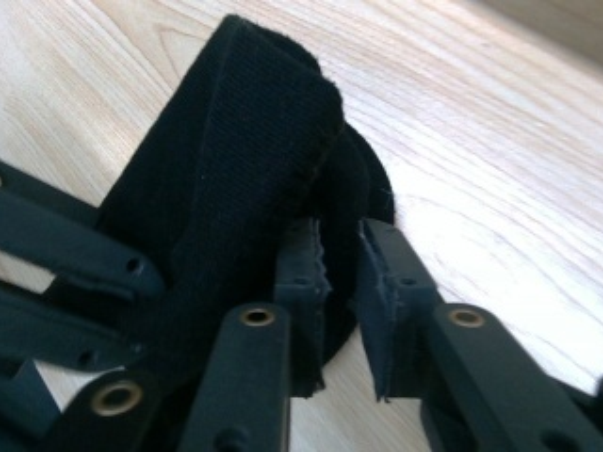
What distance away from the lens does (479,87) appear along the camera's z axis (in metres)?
0.130

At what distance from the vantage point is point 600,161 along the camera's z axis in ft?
0.374

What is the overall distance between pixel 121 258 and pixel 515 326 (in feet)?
0.327

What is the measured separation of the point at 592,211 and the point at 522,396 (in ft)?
0.279

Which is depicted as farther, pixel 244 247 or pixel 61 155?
pixel 61 155

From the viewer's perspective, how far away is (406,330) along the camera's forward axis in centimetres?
6.9

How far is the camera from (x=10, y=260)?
0.553ft

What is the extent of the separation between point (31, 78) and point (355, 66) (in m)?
0.159

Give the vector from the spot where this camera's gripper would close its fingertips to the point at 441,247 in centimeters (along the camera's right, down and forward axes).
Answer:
(3.3, 0.0, 0.8)

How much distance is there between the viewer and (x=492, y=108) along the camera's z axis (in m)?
0.127

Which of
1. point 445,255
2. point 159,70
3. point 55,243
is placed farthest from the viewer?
point 159,70

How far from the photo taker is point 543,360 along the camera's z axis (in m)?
0.106

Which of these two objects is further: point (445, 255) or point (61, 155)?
point (61, 155)

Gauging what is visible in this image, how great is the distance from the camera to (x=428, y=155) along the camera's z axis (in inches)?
5.08

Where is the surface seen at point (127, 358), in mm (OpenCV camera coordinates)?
(-33, 25, 78)

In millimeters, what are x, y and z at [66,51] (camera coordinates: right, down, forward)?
(-112, -83, 194)

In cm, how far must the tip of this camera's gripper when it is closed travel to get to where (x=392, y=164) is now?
3.8

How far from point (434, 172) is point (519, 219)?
2.8cm

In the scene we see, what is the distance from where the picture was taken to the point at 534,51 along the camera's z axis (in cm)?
12.7

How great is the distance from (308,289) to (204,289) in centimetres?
2.3

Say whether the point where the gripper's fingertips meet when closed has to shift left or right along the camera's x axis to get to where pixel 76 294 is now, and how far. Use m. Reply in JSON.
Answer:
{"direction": "left", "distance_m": 0.057}

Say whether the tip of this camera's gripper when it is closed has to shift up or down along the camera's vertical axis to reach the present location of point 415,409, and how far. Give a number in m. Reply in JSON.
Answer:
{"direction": "down", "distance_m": 0.044}

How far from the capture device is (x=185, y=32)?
174 millimetres

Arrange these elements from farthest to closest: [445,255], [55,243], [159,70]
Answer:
[159,70], [445,255], [55,243]

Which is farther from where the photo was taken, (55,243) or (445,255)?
(445,255)

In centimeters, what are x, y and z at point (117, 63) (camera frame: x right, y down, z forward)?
(-8.2, -7.3, 18.1)

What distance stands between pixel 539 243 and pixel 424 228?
1.22 inches
